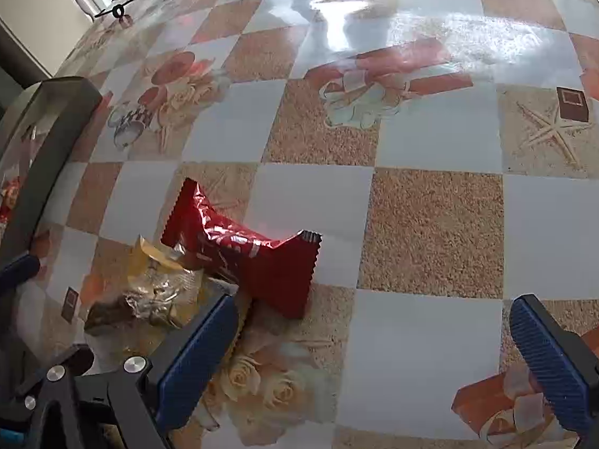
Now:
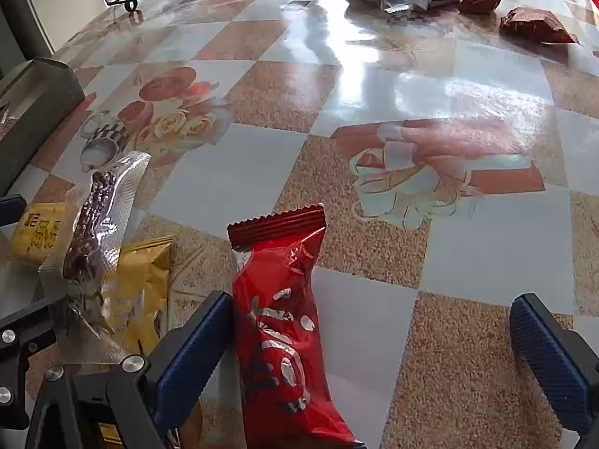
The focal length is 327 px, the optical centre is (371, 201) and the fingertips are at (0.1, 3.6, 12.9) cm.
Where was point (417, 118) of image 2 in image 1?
[367, 51]
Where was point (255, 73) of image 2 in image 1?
[241, 44]
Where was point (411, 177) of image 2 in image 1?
[364, 93]
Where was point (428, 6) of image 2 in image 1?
out of view
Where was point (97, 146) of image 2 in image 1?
[126, 129]
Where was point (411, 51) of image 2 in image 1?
[363, 0]
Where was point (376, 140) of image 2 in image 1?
[337, 72]
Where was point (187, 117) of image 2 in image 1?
[196, 88]
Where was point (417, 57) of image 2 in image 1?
[367, 4]
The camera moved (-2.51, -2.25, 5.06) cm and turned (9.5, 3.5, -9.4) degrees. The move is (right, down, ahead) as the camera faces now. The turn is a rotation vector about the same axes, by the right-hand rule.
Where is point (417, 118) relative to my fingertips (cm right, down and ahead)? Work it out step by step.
In image 1: (367, 51)
Lens distortion: small
With the camera's turn undone = (367, 51) rotated by (-9.5, -3.5, 9.4) degrees = (367, 112)
Shift in x = 367 - 417 = -50 px
Pixels from centre = 367 - 371 = -4 px
Depth = (focal length * move right - pixels from centre * move ahead) / shift = (327 * (-2.51) - (-4) * 5.06) / (-50) = (-820.77 - (-20.24)) / (-50) = -800.53 / (-50) = 16.0 cm
Right of the camera = (x - centre x) * depth / focal length = (417 - 371) * 16.0 / 327 = 2.3 cm
Down from the camera = (y - centre y) * depth / focal length = (118 - 201) * 16.0 / 327 = -4.1 cm
From the fingertips = (right, down, depth) - fingertips = (2.3, -4.1, 16.0) - (0.1, 3.6, 12.9) = (2.2, -7.7, 3.1) cm
Would the fingertips close on that exact spot? no
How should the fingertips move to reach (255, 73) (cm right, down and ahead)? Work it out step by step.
In image 1: (241, 44)
Lens distortion: too large to triangulate
Depth by eye ≈ 18.9 cm
Right of the camera ≈ -7.5 cm
Down from the camera ≈ -8.2 cm
From the fingertips = (right, down, depth) - fingertips = (-7.5, -8.2, 18.9) - (0.1, 3.6, 12.9) = (-7.6, -11.8, 6.0) cm
Would the fingertips close on that exact spot? no
